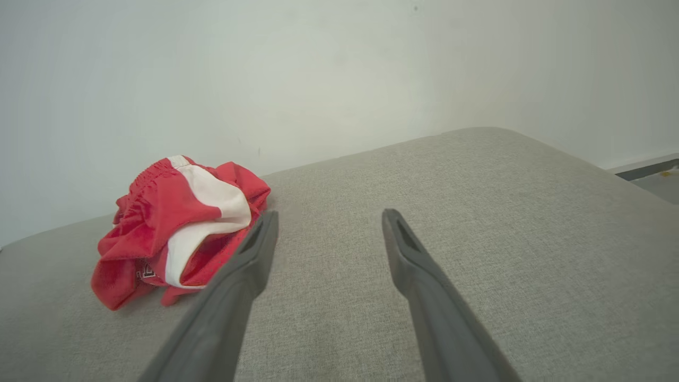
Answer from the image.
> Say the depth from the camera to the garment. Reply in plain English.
20.2 centimetres from the camera.
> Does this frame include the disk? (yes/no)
no
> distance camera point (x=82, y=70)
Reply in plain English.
Point (x=82, y=70) sits about 50.5 centimetres away.
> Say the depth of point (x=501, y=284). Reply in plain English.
Approximately 19.2 centimetres.
